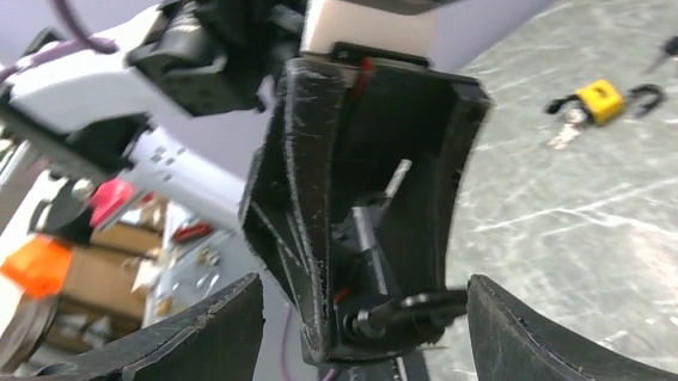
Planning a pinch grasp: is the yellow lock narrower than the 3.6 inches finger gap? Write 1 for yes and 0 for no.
1
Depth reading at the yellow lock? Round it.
That's 22 inches.
